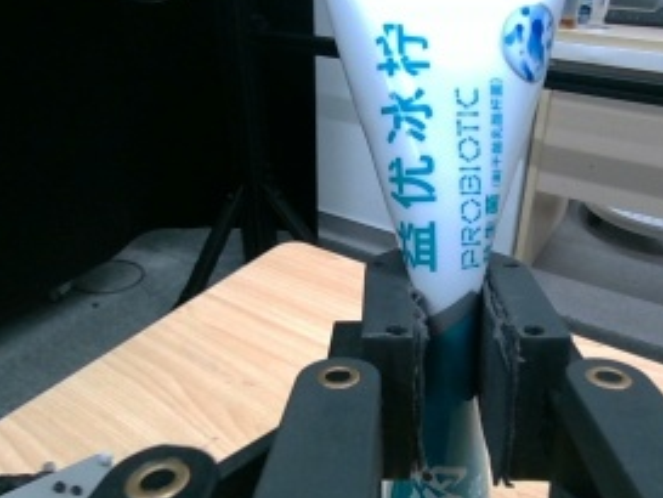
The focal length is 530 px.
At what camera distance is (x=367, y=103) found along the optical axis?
86 mm

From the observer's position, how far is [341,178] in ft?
5.57

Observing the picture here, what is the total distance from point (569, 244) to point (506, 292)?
6.072ft

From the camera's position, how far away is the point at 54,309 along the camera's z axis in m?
1.57

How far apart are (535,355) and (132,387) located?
0.43m

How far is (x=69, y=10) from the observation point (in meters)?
1.25

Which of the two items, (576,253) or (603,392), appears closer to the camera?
(603,392)

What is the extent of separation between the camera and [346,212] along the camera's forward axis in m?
1.75

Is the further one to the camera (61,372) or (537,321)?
(61,372)

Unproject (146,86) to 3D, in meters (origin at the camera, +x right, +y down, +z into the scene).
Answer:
(-0.479, -0.428, 1.459)

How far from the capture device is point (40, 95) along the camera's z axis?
1266 millimetres

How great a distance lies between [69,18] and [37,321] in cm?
79.4

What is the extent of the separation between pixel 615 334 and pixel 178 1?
4.778ft

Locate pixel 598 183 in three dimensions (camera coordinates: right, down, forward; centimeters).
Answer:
(69.4, -17.1, 129.9)

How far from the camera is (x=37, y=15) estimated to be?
3.965 ft

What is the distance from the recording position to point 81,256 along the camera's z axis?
1.50m

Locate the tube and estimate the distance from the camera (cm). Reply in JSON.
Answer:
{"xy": [450, 149], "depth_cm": 8.3}

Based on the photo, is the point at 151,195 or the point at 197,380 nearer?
the point at 197,380
